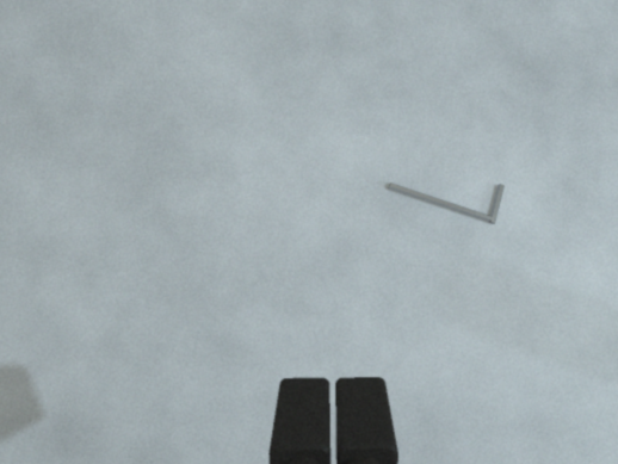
3D dist the spot at pixel [195, 282] to the hex key at pixel [452, 205] - 4.4 inches
estimated depth of the hex key at pixel [452, 205] - 10.3 inches
greater camera distance (the spot at pixel [195, 282], the spot at pixel [567, 16]) - The spot at pixel [567, 16]
